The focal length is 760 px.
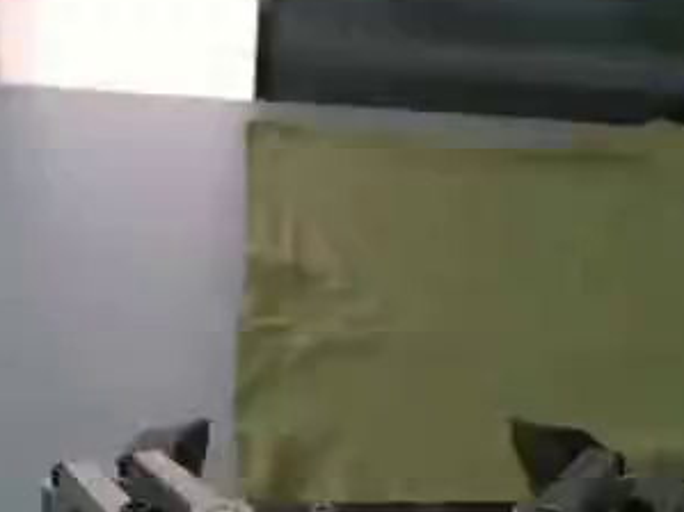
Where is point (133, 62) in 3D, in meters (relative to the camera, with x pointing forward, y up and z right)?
(1.802, 0.467, -0.505)

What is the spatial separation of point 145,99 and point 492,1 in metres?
1.10

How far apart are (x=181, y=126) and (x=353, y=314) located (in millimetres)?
299

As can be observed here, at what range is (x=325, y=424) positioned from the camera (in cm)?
31.6

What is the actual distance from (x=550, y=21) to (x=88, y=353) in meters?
1.38

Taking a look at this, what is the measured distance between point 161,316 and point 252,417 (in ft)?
0.29

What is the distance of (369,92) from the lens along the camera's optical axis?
160.7cm

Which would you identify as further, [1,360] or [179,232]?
[179,232]

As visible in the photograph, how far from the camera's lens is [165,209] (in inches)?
19.07

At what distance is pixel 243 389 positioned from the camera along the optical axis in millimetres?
331

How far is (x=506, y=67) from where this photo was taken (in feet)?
4.09

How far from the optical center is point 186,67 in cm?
180.7

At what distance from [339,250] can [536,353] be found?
13.4cm

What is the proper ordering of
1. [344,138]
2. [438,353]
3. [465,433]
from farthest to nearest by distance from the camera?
[344,138] → [438,353] → [465,433]

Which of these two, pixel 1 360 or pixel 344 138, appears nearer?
pixel 1 360

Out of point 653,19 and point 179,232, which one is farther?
point 653,19

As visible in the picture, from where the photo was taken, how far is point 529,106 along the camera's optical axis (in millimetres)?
1643

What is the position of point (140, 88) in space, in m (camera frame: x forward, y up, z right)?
(1.828, 0.412, -0.495)

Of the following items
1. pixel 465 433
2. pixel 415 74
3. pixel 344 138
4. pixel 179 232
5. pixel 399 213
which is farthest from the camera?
pixel 415 74

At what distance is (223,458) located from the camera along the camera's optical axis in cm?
29.4

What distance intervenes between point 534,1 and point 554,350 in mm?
1372

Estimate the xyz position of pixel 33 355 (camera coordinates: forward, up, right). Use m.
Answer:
(0.338, -0.045, -0.140)

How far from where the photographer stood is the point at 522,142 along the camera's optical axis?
66.7cm
